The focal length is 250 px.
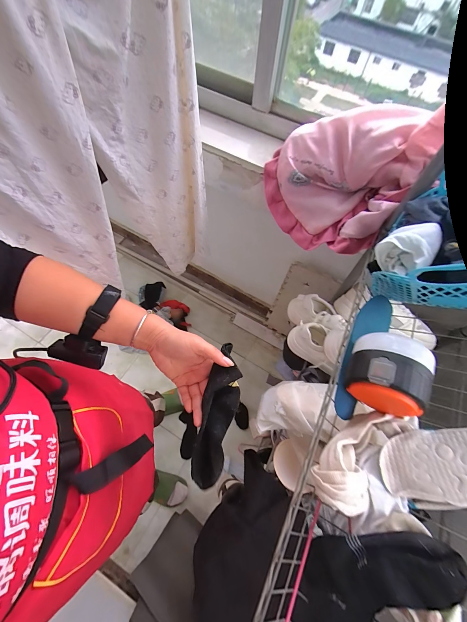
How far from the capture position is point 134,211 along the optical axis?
21.45 inches

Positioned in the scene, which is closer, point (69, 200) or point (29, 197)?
point (29, 197)

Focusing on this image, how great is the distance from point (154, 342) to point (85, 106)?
35.0 cm

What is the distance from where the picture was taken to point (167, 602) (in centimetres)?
81.5

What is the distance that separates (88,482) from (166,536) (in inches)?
36.51

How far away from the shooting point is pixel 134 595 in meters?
0.881

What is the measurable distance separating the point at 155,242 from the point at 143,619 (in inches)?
46.75

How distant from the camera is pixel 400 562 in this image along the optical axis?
0.282 m

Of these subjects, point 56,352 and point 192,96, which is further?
point 192,96

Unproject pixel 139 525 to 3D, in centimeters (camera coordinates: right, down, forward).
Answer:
(-39.4, 89.7, 103.5)

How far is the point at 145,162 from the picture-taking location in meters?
0.473

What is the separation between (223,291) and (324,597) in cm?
124.9

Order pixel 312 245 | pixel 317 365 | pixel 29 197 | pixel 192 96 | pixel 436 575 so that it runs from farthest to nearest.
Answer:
pixel 317 365, pixel 312 245, pixel 192 96, pixel 29 197, pixel 436 575

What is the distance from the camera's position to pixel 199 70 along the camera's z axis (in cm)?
58.6

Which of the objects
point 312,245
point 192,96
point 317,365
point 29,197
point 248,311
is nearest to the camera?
point 29,197

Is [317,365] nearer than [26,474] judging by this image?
No

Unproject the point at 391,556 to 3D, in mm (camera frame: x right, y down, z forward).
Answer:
(183, 285, 287)

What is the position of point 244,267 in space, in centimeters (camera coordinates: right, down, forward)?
(5.8, -22.9, 131.7)

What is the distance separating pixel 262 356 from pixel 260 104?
43.10 inches

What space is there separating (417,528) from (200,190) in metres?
0.677

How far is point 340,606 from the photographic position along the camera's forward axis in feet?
0.977

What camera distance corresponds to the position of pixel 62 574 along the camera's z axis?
0.287 m

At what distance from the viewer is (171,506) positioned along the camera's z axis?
1.059 meters
